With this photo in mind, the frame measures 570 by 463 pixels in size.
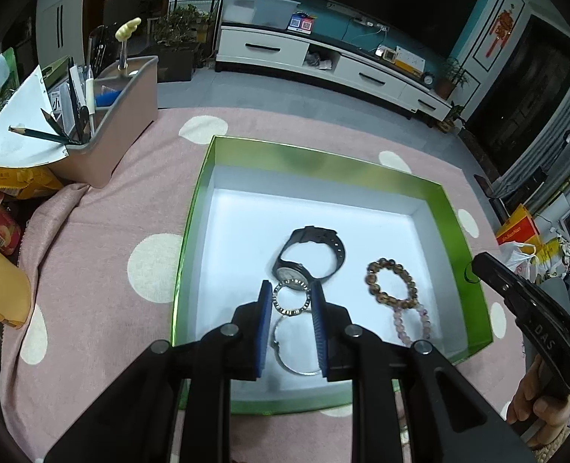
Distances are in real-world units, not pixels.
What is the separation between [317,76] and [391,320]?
169.3cm

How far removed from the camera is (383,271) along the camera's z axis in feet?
0.79

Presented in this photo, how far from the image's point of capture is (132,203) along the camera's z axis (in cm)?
20.9

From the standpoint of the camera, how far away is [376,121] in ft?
4.71

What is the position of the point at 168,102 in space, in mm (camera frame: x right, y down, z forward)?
(-657, -714, 1019)

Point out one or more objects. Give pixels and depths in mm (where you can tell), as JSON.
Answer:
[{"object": "black watch", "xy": [312, 253], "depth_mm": 230}, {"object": "pale purple bead bracelet", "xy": [409, 323]}, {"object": "thin silver bangle", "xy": [294, 350]}, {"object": "small beaded ring", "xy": [291, 300]}, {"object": "green box", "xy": [193, 230], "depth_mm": 148}, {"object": "brown bead bracelet", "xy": [391, 286]}]

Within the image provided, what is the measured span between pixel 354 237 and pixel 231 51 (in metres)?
1.58

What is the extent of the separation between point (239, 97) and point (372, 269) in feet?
4.25

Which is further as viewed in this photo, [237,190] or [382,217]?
[382,217]

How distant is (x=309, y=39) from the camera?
112.3 cm

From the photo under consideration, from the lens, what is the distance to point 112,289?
0.16m

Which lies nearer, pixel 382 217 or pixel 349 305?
pixel 349 305

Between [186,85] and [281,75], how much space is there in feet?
2.23

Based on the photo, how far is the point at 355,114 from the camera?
54.82 inches

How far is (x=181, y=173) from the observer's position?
24.4 cm

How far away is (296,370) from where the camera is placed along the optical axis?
0.548 ft

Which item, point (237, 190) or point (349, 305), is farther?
point (237, 190)

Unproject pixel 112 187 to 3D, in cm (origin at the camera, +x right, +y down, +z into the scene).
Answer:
(-20.3, -5.1, 21.1)
